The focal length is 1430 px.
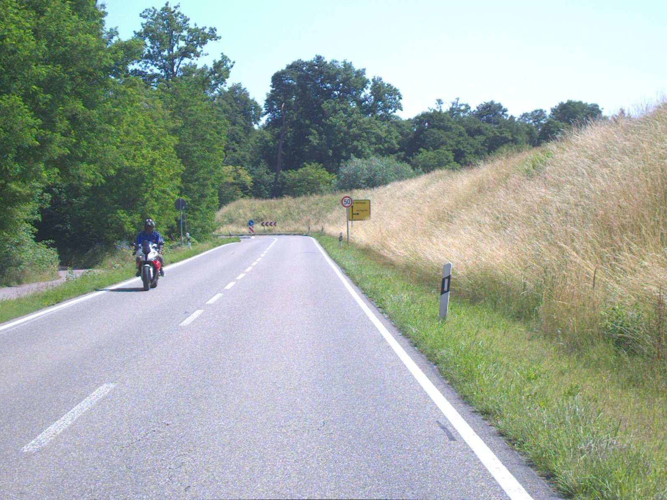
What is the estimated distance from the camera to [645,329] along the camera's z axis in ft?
53.2

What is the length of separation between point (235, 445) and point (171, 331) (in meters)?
10.2

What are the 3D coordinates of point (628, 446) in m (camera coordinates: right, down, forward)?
(1.79, 1.18, 8.68)

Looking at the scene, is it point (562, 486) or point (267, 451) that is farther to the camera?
point (267, 451)

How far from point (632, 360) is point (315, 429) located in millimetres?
5085

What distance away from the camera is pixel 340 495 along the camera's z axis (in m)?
8.02

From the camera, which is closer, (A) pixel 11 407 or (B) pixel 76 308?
(A) pixel 11 407

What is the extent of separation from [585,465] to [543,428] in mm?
1478

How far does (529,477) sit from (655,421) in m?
2.28

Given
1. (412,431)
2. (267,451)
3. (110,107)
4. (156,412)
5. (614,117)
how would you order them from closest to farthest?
(267,451) < (412,431) < (156,412) < (614,117) < (110,107)

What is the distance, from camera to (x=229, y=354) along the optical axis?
16434 mm

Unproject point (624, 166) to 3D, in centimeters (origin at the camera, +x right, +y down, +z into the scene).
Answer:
(649, -186, 3198)

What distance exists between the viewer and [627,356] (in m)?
14.8

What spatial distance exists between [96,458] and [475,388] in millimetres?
4576

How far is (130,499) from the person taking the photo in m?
7.83

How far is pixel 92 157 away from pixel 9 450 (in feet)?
139

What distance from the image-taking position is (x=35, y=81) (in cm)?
4657

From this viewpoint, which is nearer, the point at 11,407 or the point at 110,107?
the point at 11,407

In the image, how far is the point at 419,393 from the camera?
510 inches

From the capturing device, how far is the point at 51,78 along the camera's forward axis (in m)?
47.6

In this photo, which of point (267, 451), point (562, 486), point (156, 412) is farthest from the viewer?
point (156, 412)

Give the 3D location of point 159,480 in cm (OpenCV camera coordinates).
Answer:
(-103, 135, 843)

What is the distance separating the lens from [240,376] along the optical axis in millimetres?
14262
